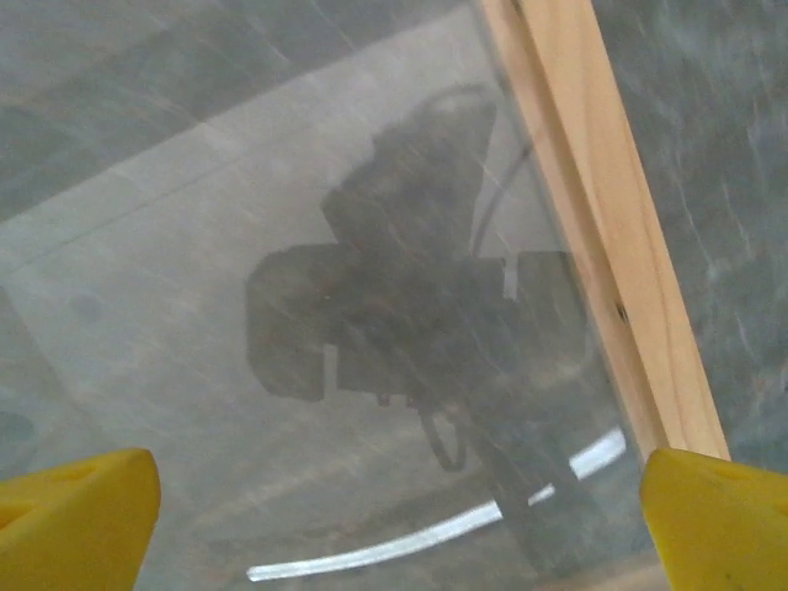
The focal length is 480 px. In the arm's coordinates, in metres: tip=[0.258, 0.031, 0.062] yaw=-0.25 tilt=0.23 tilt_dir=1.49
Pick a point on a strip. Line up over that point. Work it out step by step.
Strip: at (617, 222)
Going straight down, the gripper lands at: (407, 370)
Offset right in the image: about 0.057 m
Offset up in the image: about 0.044 m
Image right, in the arm's axes = (cos(yaw), sin(yaw)) = (cos(-0.25), sin(-0.25)) = (0.969, -0.247)
Image up, in the arm's axes = (-sin(yaw), cos(yaw)) = (0.247, 0.969)
Move = offset right * image right + offset up * image up = 0.057 * (0.969, -0.247) + 0.044 * (0.247, 0.969) = (0.066, 0.029) m
Goal = tip + move = (0.258, 0.031) + (0.066, 0.029) = (0.324, 0.060) m
Distance to move = sqrt(0.066^2 + 0.029^2) = 0.072 m
Lined up to begin with (within 0.02 m)? 0.072 >= 0.02, so no
